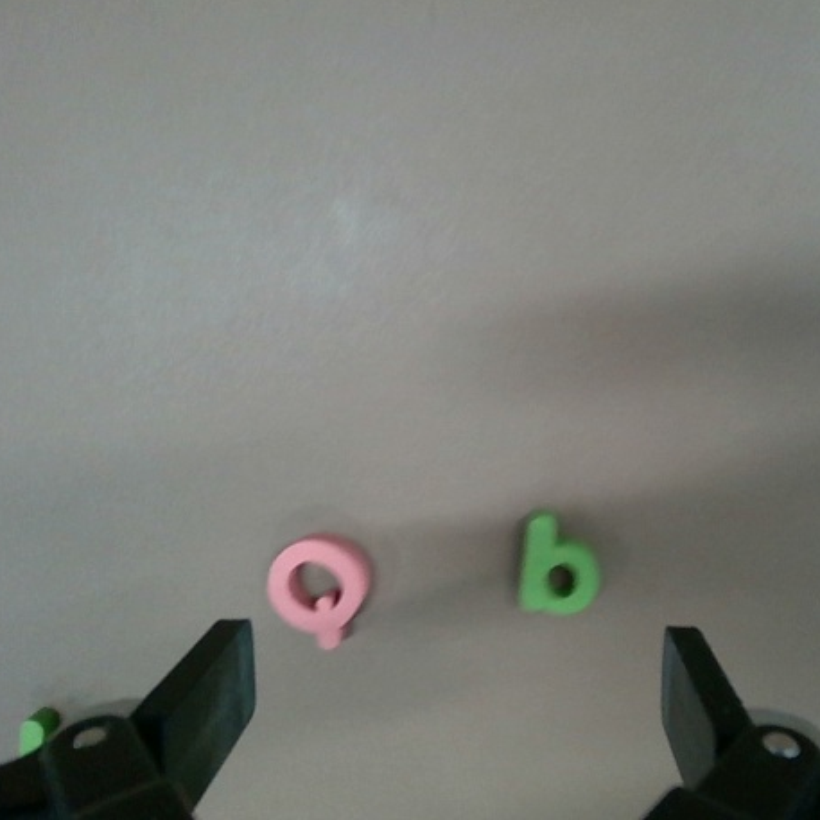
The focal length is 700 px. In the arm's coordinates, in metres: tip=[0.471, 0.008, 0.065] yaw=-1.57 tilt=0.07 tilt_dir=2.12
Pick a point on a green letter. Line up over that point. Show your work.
Green letter: pixel (555, 569)
Spot straight below the gripper: (486, 552)
Error right in the picture ≈ 0.024 m
Error up in the picture ≈ -0.005 m
Picture right, in the arm's axes = (cos(yaw), sin(yaw)) = (cos(-1.57), sin(-1.57)) = (0.001, -1.000)
Picture up, in the arm's axes = (-sin(yaw), cos(yaw)) = (1.000, 0.001)
Move = error right * picture right + error up * picture up = 0.024 * (0.001, -1.000) + (-0.005) * (1.000, 0.001) = (-0.005, -0.024) m
Goal = tip + move = (0.471, 0.008) + (-0.005, -0.024) = (0.466, -0.016) m
Distance to move = sqrt((-0.005)^2 + (-0.024)^2) = 0.025 m
Lined up to begin with (within 0.02 m)? 0.025 >= 0.02, so no
